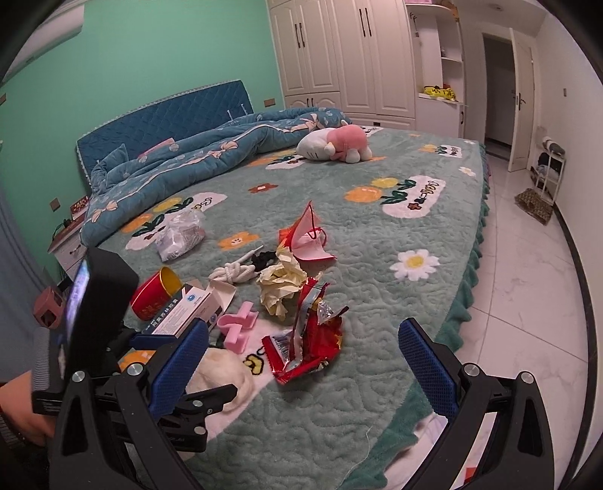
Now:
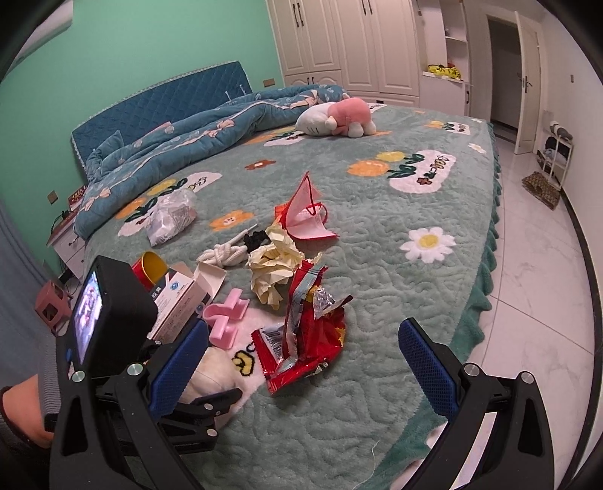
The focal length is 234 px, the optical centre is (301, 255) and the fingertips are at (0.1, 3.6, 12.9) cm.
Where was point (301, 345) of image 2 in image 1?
[306, 347]
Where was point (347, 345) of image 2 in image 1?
[343, 349]
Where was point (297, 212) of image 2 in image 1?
[300, 236]
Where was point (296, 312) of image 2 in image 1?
[304, 319]
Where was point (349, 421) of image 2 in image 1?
[346, 410]
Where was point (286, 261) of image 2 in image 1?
[292, 279]
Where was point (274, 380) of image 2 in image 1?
[281, 378]
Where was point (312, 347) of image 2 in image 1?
[315, 349]
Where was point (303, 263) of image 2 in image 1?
[309, 280]
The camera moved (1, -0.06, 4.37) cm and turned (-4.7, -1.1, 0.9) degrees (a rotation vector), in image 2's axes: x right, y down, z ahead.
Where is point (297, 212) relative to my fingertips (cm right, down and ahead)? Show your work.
In image 1: (300, 236)
Lens distortion: small
With the camera's turn undone = (300, 236) rotated by (4.7, 1.1, -0.9) degrees = (304, 216)
Parallax in x = 304 − 297 = 7 px, too small to triangulate
Depth ≈ 30.0 cm
Right of the camera = (x − centre x) × depth / focal length = (297 − 301) × 30.0 / 234 = -0.5 cm
Down from the camera = (y − centre y) × depth / focal length = (212 − 255) × 30.0 / 234 = -5.5 cm
Offset = (right, down, depth) − fingertips = (-0.5, -5.5, 30.0) − (0.1, 3.6, 12.9) = (-0.6, -9.1, 17.1) cm
Between the fingers? no
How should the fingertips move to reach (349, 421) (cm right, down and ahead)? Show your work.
In image 1: (346, 410)
Lens distortion: too large to triangulate
Depth ≈ 14.2 cm
Right of the camera ≈ 3.7 cm
Down from the camera ≈ 12.6 cm
Offset = (right, down, depth) − fingertips = (3.7, 12.6, 14.2) − (0.1, 3.6, 12.9) = (3.6, 9.0, 1.3) cm
Between the fingers? no
